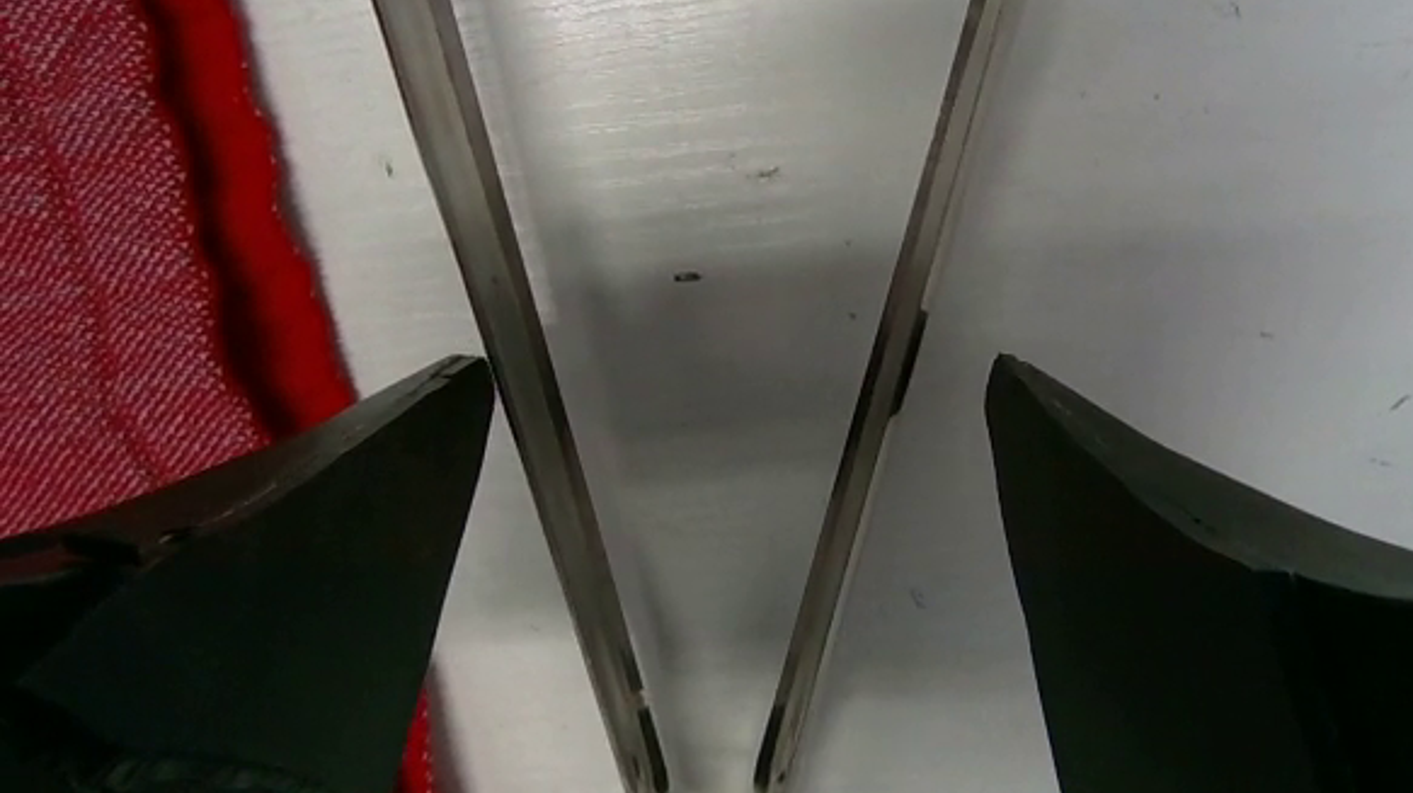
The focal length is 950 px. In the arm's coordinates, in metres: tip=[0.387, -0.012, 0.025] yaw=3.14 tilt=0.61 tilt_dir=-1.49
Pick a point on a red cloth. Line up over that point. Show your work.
Red cloth: pixel (163, 321)
Where the gripper would land: (743, 356)
Gap right in the picture ≈ -0.092 m
Gap up in the picture ≈ 0.008 m
Picture right, in the arm's axes = (cos(yaw), sin(yaw)) = (cos(3.14), sin(3.14)) = (-1.000, 0.002)
Picture up, in the arm's axes = (-sin(yaw), cos(yaw)) = (-0.002, -1.000)
Move = gap right × picture right + gap up × picture up = -0.092 × (-1.000, 0.002) + 0.008 × (-0.002, -1.000) = (0.092, -0.008) m
Goal = tip + move = (0.387, -0.012) + (0.092, -0.008) = (0.479, -0.020) m
Distance to move = √(0.092² + (-0.008)²) = 0.092 m
Lined up to begin with (within 0.02 m)? 0.092 ≥ 0.02, so no
